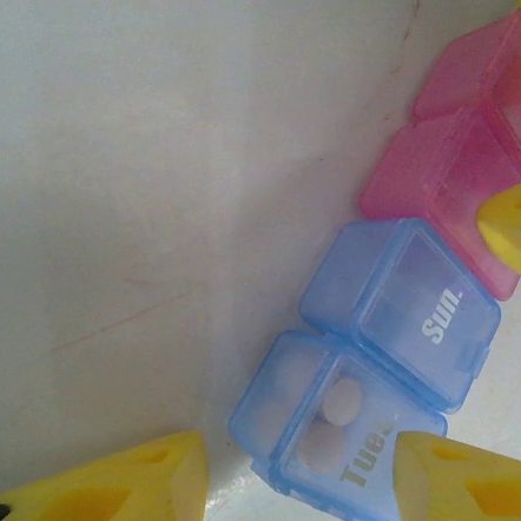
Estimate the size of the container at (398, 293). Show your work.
Actual size ≈ 4.1 cm
Edges: (330, 249), (486, 351)
Size in the image = sqrt((486 - 330)^2 + (351 - 249)^2) = 186 px
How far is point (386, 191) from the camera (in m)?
0.101
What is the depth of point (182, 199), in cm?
9.0
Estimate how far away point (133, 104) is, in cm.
8.5
